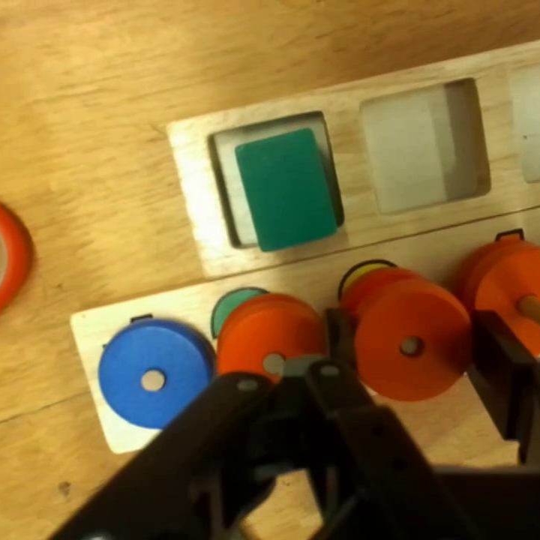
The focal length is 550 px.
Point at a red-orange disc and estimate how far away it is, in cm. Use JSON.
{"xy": [415, 312], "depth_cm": 16.0}
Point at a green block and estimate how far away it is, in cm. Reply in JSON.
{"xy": [278, 160], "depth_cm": 15.9}
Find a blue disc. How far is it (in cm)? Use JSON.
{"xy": [158, 346], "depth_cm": 18.2}
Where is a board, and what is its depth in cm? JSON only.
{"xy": [432, 252], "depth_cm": 19.0}
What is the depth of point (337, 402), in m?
0.11
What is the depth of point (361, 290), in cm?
17.9
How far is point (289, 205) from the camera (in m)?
0.16
